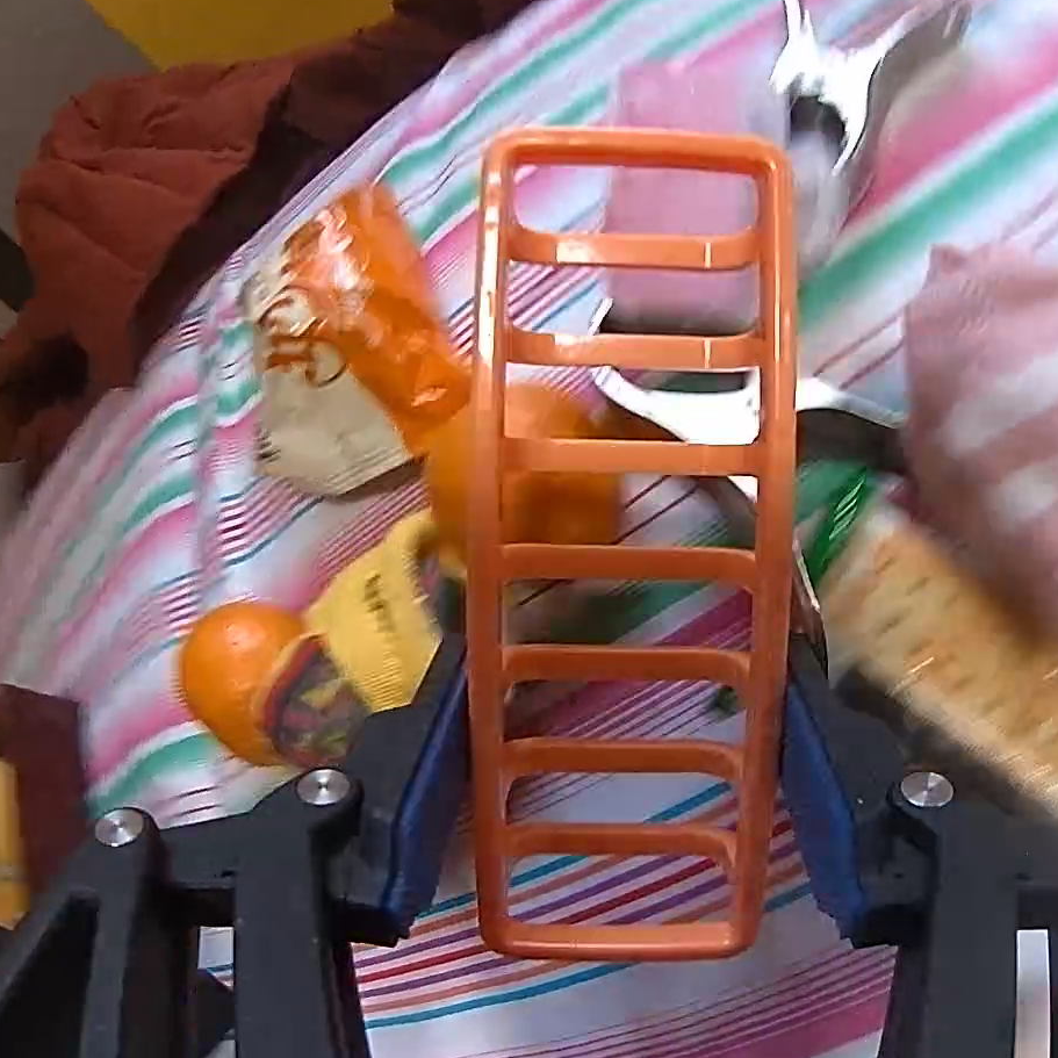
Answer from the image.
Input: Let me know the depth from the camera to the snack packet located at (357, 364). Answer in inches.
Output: Roughly 7.9 in.
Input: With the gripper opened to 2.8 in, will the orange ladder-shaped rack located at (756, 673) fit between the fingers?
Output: Yes.
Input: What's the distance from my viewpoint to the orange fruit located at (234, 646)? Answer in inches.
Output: Roughly 7.1 in.
